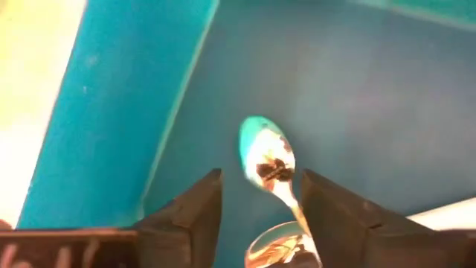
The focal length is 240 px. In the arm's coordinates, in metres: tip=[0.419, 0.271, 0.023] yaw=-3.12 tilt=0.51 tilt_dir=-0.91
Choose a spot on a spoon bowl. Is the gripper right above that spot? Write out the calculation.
Spoon bowl: pixel (267, 153)
Where the gripper would land: (266, 176)
Gap right in the image ≈ 0.001 m
Gap up in the image ≈ 0.011 m
Image right, in the arm's axes = (cos(yaw), sin(yaw)) = (cos(-3.12), sin(-3.12)) = (-1.000, -0.022)
Image up, in the arm's axes = (-sin(yaw), cos(yaw)) = (0.022, -1.000)
Move = gap right × image right + gap up × image up = 0.001 × (-1.000, -0.022) + 0.011 × (0.022, -1.000) = (-0.001, -0.011) m
New position = tip + move = (0.419, 0.271) + (-0.001, -0.011) = (0.418, 0.260) m
Length of the move = √((-0.001)² + (-0.011)²) = 0.011 m
Lined up (within 0.02 m)? 0.011 < 0.02, so yes
